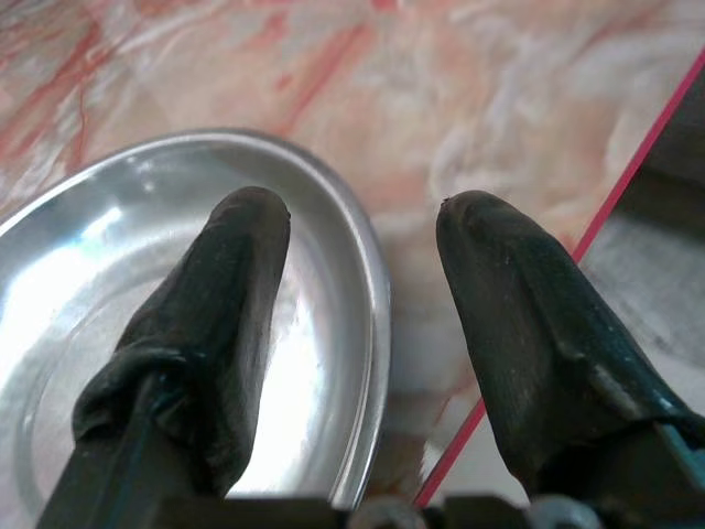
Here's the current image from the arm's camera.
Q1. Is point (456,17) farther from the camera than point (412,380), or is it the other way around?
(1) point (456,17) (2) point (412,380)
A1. 1

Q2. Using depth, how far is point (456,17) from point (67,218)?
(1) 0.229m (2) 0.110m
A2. 1

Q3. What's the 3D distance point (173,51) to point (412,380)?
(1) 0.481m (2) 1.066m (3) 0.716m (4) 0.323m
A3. 4

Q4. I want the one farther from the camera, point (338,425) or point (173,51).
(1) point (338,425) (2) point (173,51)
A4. 2

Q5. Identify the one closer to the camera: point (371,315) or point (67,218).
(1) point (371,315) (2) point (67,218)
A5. 1

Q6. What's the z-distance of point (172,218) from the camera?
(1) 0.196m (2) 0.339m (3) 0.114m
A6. 1

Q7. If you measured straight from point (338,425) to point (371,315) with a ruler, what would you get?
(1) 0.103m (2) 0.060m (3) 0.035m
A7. 3

